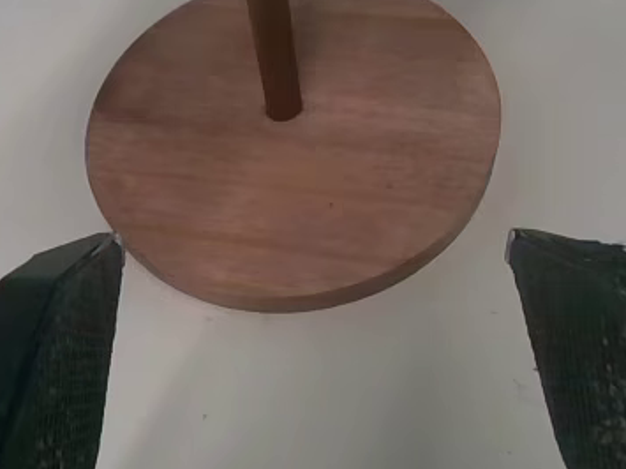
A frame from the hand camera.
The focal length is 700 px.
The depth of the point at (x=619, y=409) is 3.1 inches.
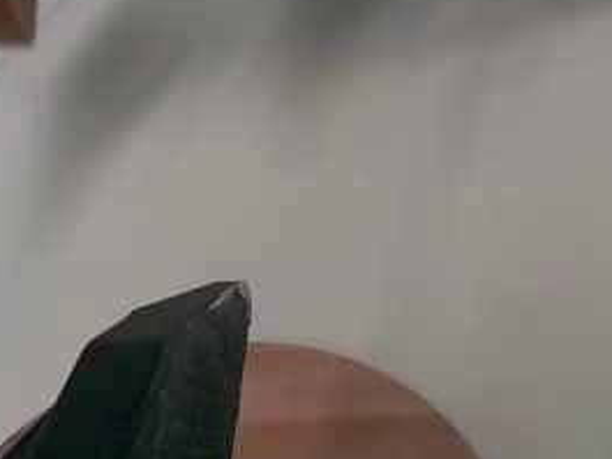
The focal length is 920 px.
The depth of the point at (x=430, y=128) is 11.3 inches.
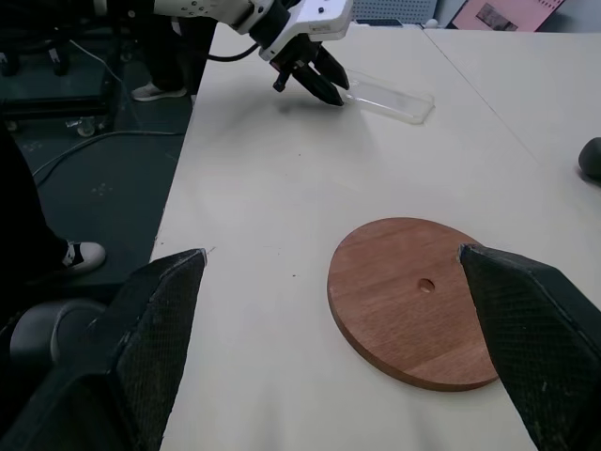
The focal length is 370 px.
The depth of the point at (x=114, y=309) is 2.6 inches.
